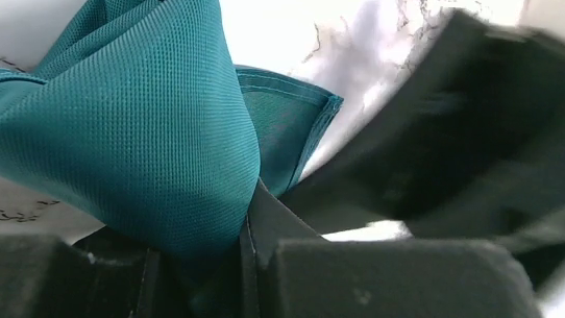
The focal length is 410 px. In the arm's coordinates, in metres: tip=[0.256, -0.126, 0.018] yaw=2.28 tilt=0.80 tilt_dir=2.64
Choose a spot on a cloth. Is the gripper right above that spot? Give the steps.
Cloth: at (138, 123)
Where the gripper would land: (202, 156)
Gap right in the image ~ -0.044 m
Gap up in the image ~ 0.060 m
Image right, in the arm's axes = (cos(yaw), sin(yaw)) = (cos(2.28), sin(2.28)) = (-0.651, 0.759)
Image up, in the arm's axes = (-sin(yaw), cos(yaw)) = (-0.759, -0.651)
Move = gap right * image right + gap up * image up = -0.044 * (-0.651, 0.759) + 0.060 * (-0.759, -0.651) = (-0.017, -0.072) m
New position = tip + move = (0.256, -0.126) + (-0.017, -0.072) = (0.239, -0.198) m
Distance to move = sqrt((-0.017)**2 + (-0.072)**2) = 0.074 m
Lined up (within 0.02 m)? 0.074 >= 0.02, so no
